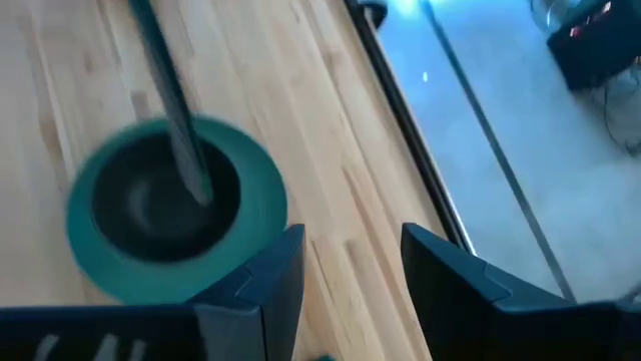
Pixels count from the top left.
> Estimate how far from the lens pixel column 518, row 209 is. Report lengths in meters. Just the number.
1.88
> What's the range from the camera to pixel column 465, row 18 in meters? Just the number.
2.28
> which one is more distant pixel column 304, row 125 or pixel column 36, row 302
pixel column 304, row 125
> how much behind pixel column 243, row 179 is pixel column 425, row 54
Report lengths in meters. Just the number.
1.55
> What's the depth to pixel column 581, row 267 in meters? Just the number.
1.90
